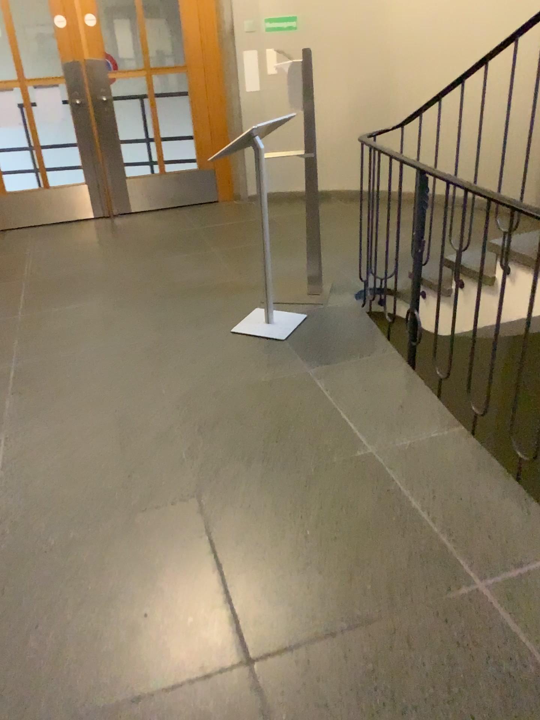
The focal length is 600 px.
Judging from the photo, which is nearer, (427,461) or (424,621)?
(424,621)

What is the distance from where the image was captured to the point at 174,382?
111 inches

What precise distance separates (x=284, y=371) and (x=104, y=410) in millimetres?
849

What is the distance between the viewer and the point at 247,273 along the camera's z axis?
407 cm

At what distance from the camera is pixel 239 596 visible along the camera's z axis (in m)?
1.72

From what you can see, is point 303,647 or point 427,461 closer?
point 303,647

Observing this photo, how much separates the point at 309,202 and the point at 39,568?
7.90 feet

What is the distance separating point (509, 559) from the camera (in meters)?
1.78

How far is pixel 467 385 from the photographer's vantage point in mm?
2395

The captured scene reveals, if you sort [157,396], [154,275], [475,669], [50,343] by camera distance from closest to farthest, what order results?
[475,669], [157,396], [50,343], [154,275]

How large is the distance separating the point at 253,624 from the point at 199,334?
1.86m

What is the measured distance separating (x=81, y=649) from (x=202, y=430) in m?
1.02

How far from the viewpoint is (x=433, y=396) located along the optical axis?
256 centimetres

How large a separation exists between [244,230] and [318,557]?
11.4ft

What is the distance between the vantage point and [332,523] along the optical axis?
1954 mm

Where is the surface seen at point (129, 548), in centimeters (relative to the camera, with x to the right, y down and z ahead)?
(-45, 63, 190)

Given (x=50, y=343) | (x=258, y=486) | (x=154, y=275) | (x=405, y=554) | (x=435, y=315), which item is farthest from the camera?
(x=154, y=275)

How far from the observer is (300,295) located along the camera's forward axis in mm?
3613

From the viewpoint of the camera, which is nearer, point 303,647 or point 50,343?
point 303,647

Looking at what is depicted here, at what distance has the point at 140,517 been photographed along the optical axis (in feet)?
6.65

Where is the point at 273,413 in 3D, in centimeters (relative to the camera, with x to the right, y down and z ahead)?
(2, 26, 255)

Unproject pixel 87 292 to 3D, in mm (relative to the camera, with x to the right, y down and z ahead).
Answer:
(-1198, -393, 3928)

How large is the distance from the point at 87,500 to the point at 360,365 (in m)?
1.39
